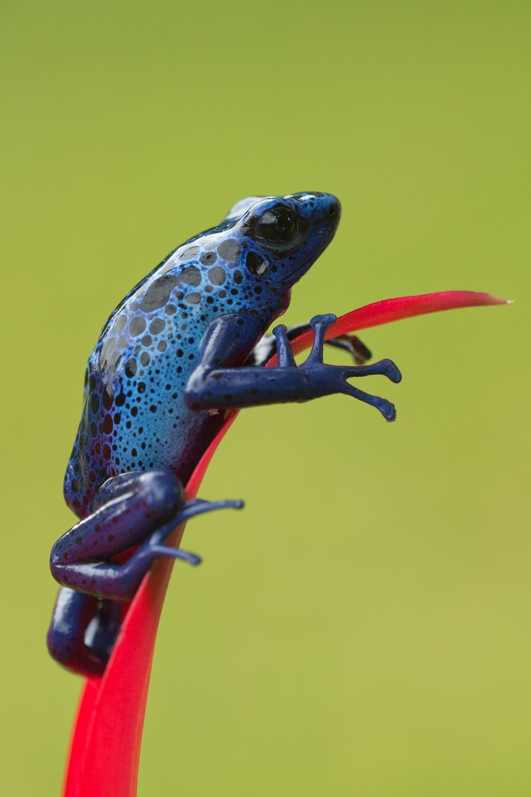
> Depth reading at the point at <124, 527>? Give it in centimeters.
roughly 11.1cm
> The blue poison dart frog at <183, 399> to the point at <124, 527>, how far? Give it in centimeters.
roughly 1.5cm
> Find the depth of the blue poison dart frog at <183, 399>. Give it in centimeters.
roughly 12.1cm
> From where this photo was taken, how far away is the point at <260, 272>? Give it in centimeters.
roughly 12.6cm
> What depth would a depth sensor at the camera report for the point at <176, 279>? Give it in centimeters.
roughly 12.4cm
